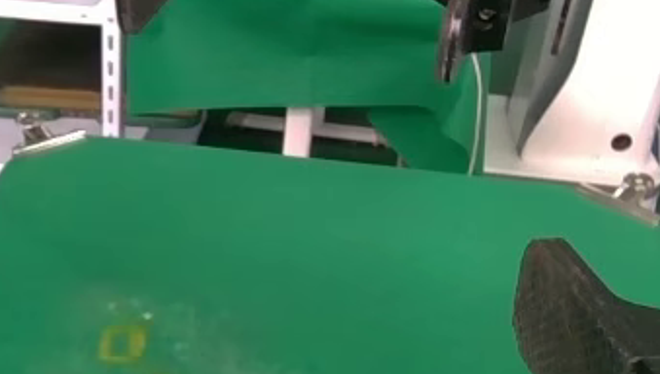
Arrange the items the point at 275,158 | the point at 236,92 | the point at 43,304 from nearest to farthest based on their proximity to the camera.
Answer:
the point at 43,304, the point at 275,158, the point at 236,92

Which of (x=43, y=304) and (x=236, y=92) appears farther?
(x=236, y=92)

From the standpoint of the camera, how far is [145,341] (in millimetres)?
581

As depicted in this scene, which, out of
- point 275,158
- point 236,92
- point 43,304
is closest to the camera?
point 43,304

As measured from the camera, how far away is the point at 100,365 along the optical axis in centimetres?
55.4

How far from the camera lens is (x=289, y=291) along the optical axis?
65.6cm

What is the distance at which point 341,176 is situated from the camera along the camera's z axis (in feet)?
2.677

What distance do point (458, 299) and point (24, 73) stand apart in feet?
4.600

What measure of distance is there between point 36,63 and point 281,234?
52.14 inches

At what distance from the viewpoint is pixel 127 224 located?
695 mm

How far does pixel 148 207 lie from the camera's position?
72.2cm

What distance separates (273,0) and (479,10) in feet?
3.989

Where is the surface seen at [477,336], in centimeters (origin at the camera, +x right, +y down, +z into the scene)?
(10.6, 11.0, 64.6)

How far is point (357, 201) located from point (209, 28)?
804mm

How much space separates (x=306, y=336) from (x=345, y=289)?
0.066m

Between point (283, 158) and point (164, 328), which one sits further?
point (283, 158)

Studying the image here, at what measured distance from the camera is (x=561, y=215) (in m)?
0.819

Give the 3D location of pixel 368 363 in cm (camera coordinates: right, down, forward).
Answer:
(2.5, 12.3, 60.1)

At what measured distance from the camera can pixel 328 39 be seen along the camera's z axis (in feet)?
4.934

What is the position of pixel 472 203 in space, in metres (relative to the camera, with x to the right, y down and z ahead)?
(0.126, 0.016, 0.811)

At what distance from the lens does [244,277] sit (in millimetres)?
660

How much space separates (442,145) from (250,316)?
1037 mm
